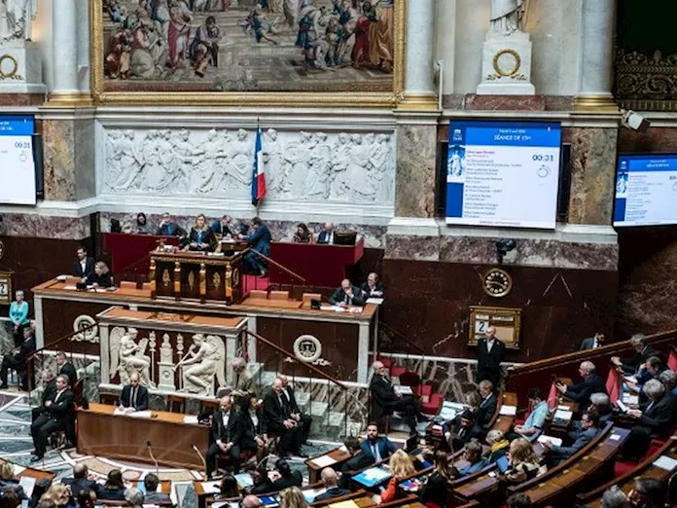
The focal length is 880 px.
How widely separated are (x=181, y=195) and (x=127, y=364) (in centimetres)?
478

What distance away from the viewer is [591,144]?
1509cm

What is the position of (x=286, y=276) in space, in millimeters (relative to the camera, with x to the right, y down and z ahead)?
(-969, 420, 16160)

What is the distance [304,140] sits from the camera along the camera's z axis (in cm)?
1698

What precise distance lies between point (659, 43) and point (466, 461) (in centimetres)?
913

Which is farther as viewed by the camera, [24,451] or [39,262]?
[39,262]

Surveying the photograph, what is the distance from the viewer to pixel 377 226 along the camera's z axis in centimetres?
1669

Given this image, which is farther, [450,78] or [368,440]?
[450,78]

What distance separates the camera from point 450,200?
51.1ft

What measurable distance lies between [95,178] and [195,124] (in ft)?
8.38

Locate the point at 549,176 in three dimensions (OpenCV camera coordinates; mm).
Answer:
(3494, -1304, 15149)

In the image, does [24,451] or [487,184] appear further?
[487,184]

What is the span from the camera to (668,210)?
15.7m

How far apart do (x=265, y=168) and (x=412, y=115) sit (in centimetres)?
322

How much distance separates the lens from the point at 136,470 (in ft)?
39.8

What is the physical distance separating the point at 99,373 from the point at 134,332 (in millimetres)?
1652

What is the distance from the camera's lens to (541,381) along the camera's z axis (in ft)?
47.0

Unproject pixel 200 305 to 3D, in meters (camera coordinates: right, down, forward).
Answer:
(-2.32, 0.86, 14.62)

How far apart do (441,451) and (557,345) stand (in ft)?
19.8

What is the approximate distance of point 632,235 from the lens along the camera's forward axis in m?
16.1

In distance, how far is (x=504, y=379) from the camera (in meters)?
14.9
